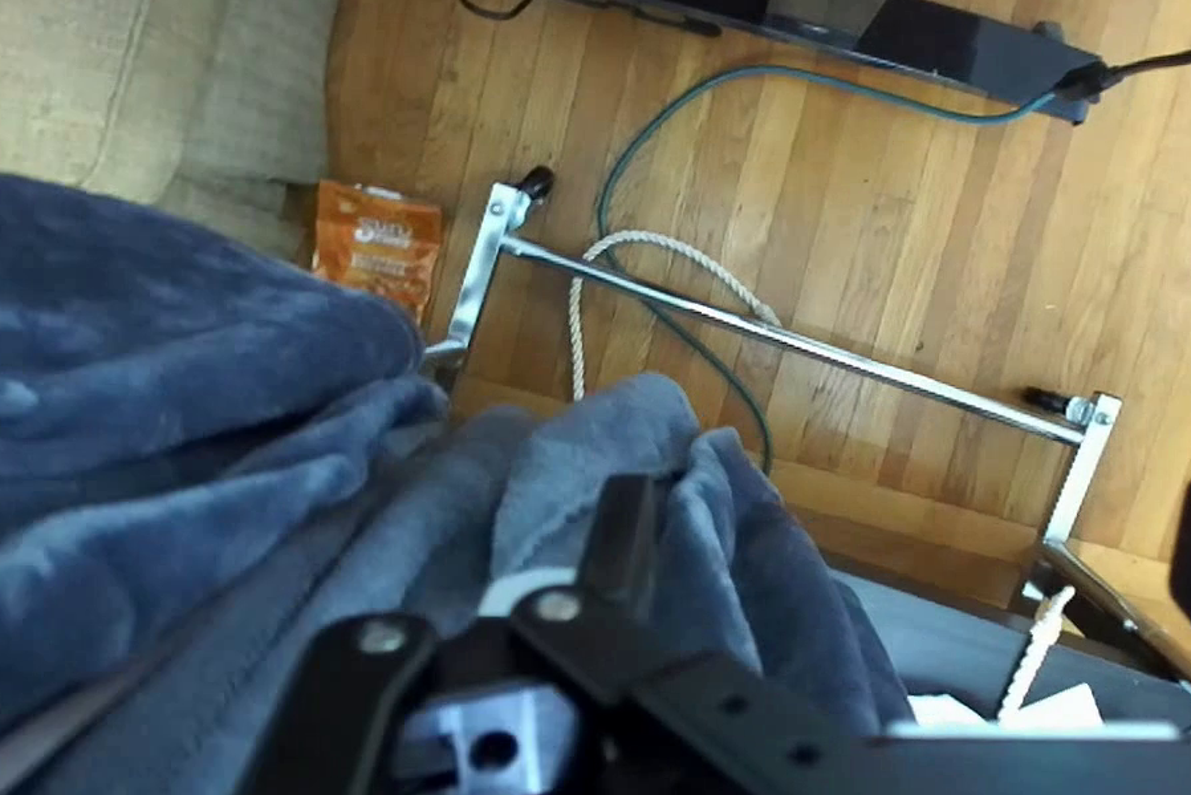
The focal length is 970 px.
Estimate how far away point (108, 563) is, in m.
0.254
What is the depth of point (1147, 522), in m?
1.229
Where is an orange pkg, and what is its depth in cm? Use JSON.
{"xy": [378, 246], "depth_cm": 113.4}
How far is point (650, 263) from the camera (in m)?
1.161
